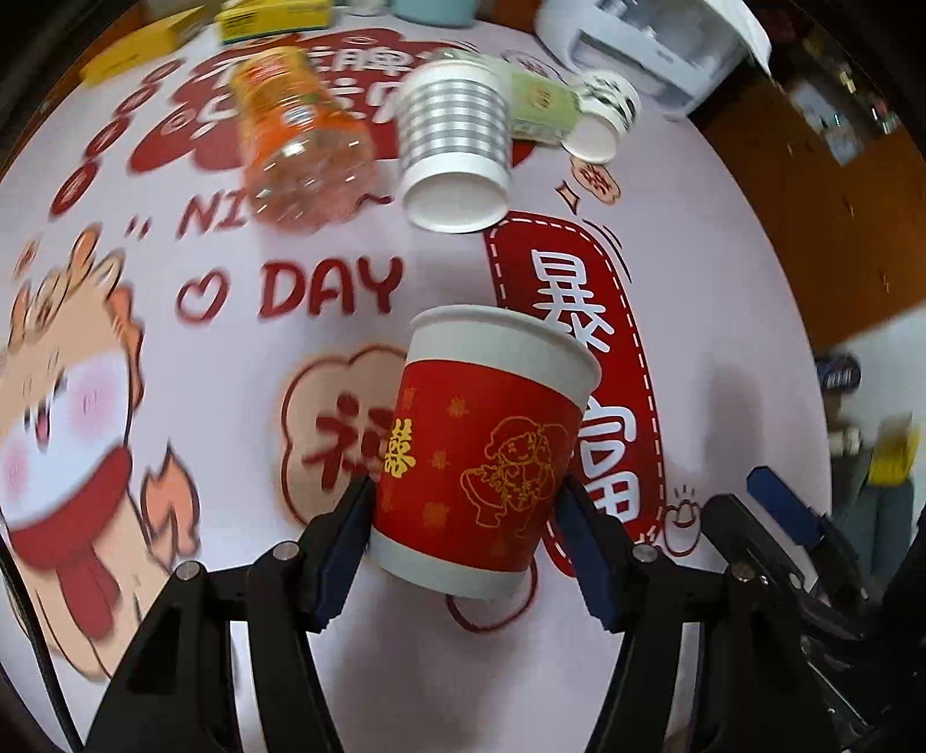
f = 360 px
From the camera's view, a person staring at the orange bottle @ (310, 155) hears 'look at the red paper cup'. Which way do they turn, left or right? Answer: right
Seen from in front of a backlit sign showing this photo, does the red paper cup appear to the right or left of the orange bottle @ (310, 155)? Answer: right
